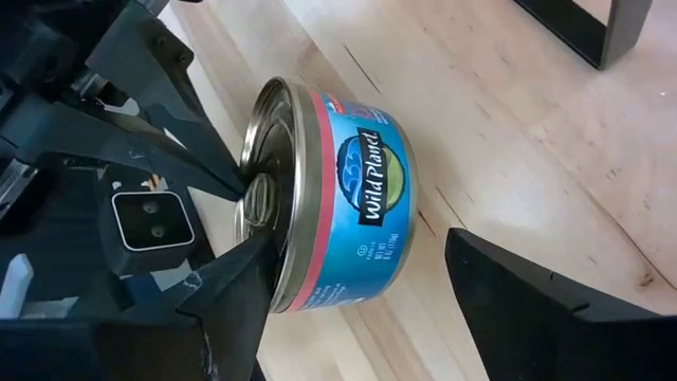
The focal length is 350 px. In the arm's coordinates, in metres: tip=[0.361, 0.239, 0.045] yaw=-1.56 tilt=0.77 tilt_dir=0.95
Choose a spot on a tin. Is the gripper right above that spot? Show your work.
Tin: pixel (328, 163)
Where the gripper would land: (369, 247)
Error right in the picture: about -0.006 m
Error up in the picture: about 0.025 m
Picture right, in the arm's axes = (cos(yaw), sin(yaw)) = (cos(-1.56), sin(-1.56)) = (0.011, -1.000)
Picture up, in the arm's axes = (-sin(yaw), cos(yaw)) = (1.000, 0.011)
Move = error right * picture right + error up * picture up = -0.006 * (0.011, -1.000) + 0.025 * (1.000, 0.011) = (0.025, 0.006) m
New position = tip + move = (0.361, 0.239) + (0.025, 0.006) = (0.386, 0.245) m
Distance to move = sqrt(0.025^2 + 0.006^2) = 0.026 m
Lined up (within 0.02 m)? 0.026 >= 0.02, so no
